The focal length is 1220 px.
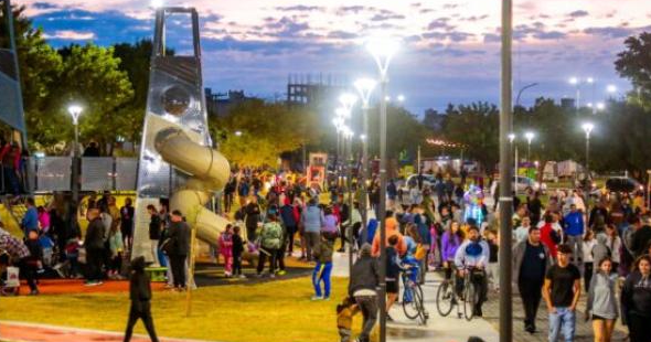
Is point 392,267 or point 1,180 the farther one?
point 1,180

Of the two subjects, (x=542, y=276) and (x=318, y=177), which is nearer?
(x=542, y=276)

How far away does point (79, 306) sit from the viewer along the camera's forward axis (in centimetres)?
2482

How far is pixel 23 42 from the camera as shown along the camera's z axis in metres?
63.5

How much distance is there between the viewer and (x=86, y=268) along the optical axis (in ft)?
93.8

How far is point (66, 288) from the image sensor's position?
28060 millimetres

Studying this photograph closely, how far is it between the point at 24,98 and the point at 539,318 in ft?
149

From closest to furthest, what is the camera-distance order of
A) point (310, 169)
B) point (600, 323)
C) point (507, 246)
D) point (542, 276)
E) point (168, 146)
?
point (507, 246)
point (600, 323)
point (542, 276)
point (168, 146)
point (310, 169)

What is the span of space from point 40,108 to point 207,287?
4779 cm

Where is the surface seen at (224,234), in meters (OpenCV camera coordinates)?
(-2.63, 1.65, 31.77)

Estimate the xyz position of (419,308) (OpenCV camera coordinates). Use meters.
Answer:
(1.70, 2.47, 22.02)

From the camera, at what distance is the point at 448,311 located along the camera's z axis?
2346 centimetres

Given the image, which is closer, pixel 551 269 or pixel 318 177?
pixel 551 269

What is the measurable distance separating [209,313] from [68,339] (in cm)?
392

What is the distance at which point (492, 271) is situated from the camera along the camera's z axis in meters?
26.9

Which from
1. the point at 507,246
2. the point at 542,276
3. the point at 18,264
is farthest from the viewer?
the point at 18,264

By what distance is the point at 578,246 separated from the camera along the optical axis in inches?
1189

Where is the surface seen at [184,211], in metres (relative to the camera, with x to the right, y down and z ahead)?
(-3.67, 1.05, 31.79)

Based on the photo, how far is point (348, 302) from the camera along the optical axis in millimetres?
18414

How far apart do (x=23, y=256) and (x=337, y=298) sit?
22.6 ft

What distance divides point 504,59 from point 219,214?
93.0 ft

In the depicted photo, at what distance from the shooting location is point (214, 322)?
22288mm

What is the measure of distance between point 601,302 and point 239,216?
23.6 meters
